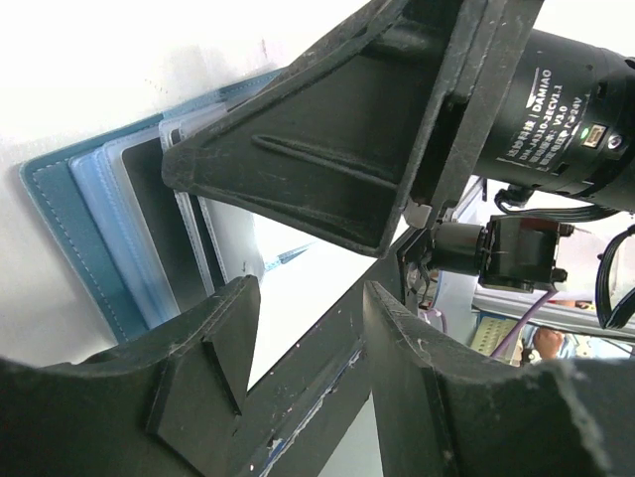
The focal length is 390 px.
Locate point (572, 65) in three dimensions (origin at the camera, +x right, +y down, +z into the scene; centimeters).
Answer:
(8.2, -5.7, 12.2)

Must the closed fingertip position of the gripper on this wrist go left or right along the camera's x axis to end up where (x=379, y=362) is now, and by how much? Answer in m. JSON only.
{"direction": "right", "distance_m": 0.021}

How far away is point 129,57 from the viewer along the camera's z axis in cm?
15.4

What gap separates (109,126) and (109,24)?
3.8 centimetres

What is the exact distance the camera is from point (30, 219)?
13.3cm

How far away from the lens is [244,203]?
133 millimetres

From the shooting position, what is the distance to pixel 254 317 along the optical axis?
142mm

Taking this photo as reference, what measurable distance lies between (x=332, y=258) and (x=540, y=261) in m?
0.228

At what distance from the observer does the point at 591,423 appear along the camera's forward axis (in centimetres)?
2.9

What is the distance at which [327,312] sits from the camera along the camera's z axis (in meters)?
0.309

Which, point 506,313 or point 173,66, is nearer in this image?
point 173,66

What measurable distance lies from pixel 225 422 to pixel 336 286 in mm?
218

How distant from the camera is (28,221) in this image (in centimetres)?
13.3

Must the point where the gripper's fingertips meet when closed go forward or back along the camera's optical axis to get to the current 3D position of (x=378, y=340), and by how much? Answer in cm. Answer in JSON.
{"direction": "back", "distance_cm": 4.2}

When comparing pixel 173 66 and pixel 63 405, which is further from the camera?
pixel 173 66

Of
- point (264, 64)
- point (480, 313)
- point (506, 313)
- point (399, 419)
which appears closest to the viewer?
point (399, 419)

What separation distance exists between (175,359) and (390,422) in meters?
0.051

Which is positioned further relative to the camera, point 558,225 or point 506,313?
point 506,313

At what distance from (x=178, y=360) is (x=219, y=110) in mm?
135

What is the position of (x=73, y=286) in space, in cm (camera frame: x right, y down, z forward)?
(-9.5, 1.8, 14.8)

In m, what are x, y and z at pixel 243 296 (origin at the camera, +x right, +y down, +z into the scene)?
(-0.024, 0.018, 0.123)

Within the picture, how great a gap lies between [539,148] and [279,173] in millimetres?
88

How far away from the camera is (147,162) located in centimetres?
15.0

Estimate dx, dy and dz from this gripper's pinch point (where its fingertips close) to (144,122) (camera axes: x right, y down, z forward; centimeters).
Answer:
(-6.9, -6.6, 1.2)

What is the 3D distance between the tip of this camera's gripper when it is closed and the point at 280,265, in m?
0.100

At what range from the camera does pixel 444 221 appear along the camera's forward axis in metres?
0.492

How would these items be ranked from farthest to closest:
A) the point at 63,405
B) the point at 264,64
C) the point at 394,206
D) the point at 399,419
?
the point at 264,64 > the point at 394,206 > the point at 399,419 > the point at 63,405
